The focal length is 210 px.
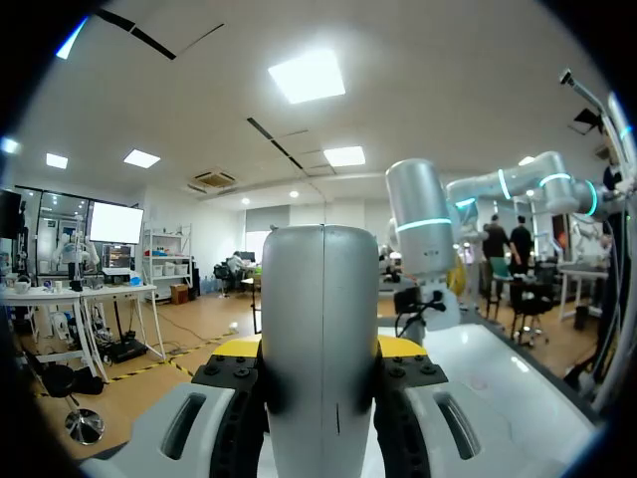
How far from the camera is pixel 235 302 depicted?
4.182 m

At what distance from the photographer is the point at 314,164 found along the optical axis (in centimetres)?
359.2

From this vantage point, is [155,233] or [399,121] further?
[155,233]

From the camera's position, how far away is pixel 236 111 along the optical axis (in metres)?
1.876

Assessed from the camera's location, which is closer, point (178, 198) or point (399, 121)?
point (399, 121)

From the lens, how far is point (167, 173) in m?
3.065

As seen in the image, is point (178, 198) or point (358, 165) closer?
point (358, 165)

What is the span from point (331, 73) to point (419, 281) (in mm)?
1891

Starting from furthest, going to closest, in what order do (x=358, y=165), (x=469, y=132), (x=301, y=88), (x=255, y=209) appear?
(x=255, y=209), (x=358, y=165), (x=469, y=132), (x=301, y=88)

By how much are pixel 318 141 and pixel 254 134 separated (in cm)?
91.5

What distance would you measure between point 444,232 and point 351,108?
7.624 feet

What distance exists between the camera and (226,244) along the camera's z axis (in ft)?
17.508

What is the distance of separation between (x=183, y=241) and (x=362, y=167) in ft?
14.063

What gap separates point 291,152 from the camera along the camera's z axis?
3.085 meters

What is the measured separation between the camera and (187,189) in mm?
4056

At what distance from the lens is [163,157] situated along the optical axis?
97.51 inches

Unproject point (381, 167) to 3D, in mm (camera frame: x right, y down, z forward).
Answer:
(1092, -1476, 3662)

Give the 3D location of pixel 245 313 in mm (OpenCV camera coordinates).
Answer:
(-1366, 1168, 3387)

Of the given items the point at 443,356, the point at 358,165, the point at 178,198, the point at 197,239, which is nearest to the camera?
the point at 443,356

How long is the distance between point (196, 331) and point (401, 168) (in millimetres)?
2972

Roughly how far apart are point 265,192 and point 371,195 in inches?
101.04

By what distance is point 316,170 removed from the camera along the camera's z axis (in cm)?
384.3

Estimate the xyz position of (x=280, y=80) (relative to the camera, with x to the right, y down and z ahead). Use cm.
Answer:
(-38.3, -147.1, 140.8)
